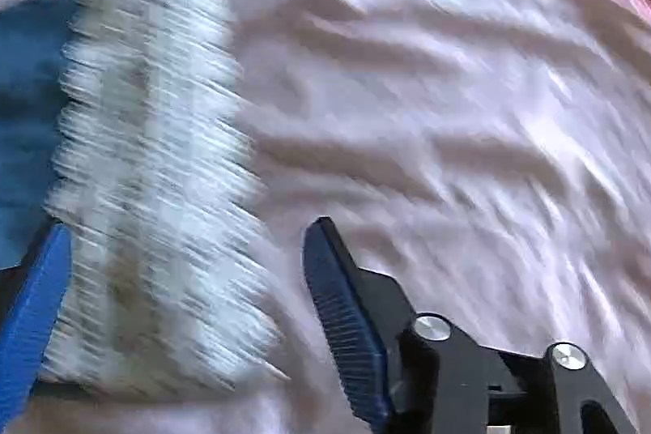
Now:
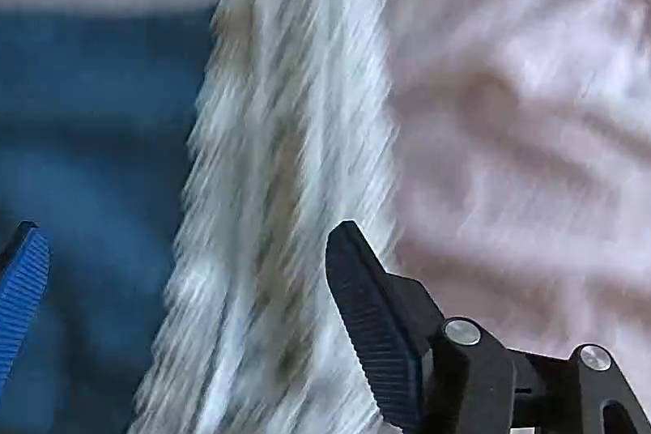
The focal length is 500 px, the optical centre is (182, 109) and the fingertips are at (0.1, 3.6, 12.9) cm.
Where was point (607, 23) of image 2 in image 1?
out of view
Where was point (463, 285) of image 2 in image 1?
[313, 173]
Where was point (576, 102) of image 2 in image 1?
[409, 3]
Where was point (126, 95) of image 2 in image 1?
[15, 86]
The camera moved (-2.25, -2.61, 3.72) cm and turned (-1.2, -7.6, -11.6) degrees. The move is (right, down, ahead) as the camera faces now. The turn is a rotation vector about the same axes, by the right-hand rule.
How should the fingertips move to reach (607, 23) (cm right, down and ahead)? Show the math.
Match in image 1: out of view, so can't triangulate
Depth ≈ 17.2 cm
Right of the camera ≈ 20.5 cm
Down from the camera ≈ -4.2 cm
Offset = (right, down, depth) − fingertips = (20.5, -4.2, 17.2) − (0.1, 3.6, 12.9) = (20.4, -7.8, 4.3) cm
Between the fingers? no
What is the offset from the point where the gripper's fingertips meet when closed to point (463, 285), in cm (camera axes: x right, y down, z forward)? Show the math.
Match in image 1: (313, 173)
Lens distortion: too large to triangulate
Depth ≈ 13.6 cm
Right of the camera ≈ 9.1 cm
Down from the camera ≈ 5.7 cm
Offset = (right, down, depth) − fingertips = (9.1, 5.7, 13.6) − (0.1, 3.6, 12.9) = (9.0, 2.1, 0.7) cm
Between the fingers? no
